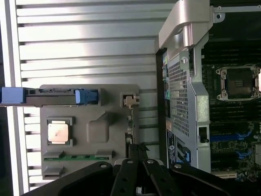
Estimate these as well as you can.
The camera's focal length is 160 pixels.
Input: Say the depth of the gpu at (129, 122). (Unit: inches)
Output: around 11.4 in
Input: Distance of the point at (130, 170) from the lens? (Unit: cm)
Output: around 9.3 cm
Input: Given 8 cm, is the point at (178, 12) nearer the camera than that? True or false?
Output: false
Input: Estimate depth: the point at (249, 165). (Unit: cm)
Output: around 35.5 cm
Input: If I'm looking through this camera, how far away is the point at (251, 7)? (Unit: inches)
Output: around 7.7 in
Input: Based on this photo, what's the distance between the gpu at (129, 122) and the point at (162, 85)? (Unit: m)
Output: around 0.115 m
